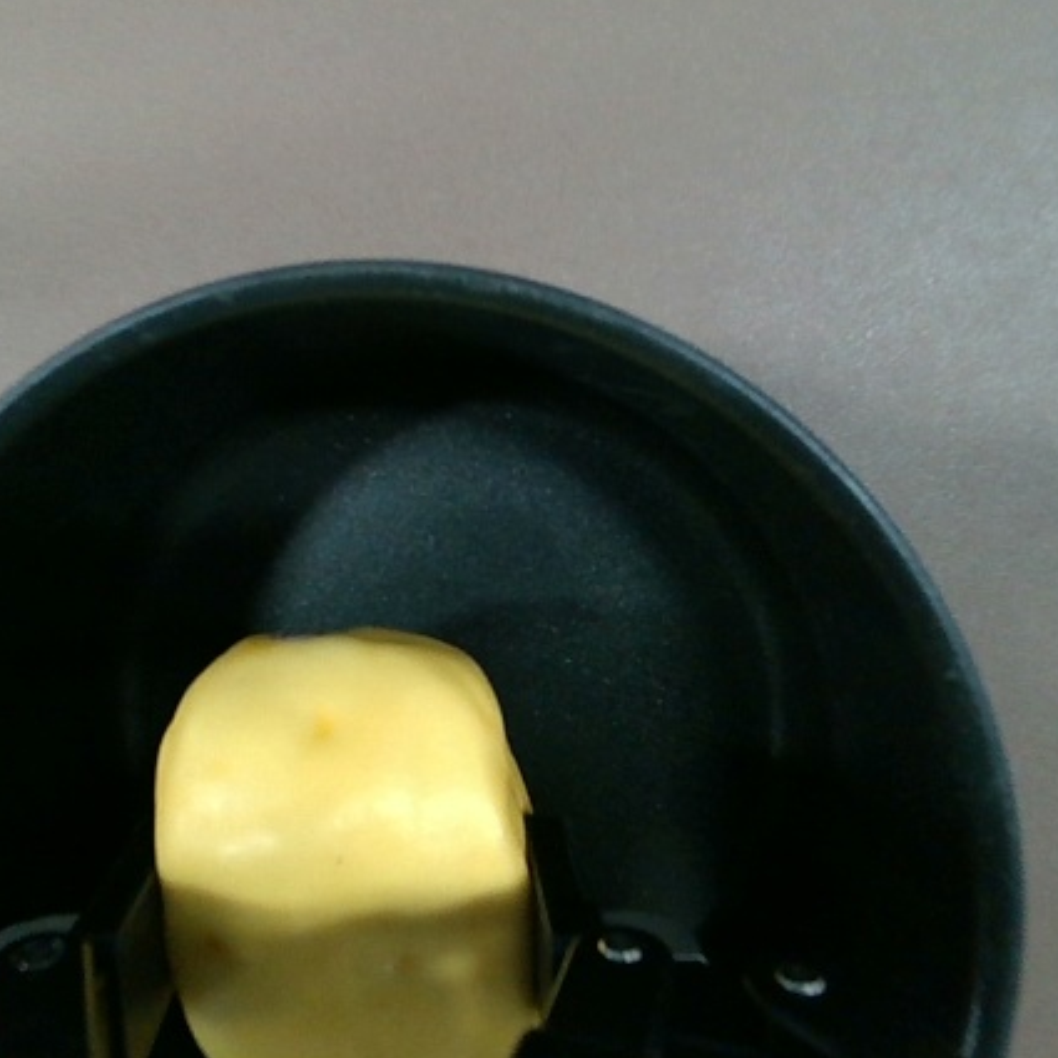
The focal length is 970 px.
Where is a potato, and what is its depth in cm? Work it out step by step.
Location: (339, 870)
Edge pixels: (158, 879), (526, 861)
Size in pixels = sqrt((526 - 158)**2 + (879 - 861)**2) = 368 px
Physical size ~ 5.0 cm
Depth = focal length * physical size / size in pixels = 970 * 5.0 / 368 = 13.2 cm
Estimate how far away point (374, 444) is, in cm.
20.3
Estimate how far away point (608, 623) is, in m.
0.199
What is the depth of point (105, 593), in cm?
19.8
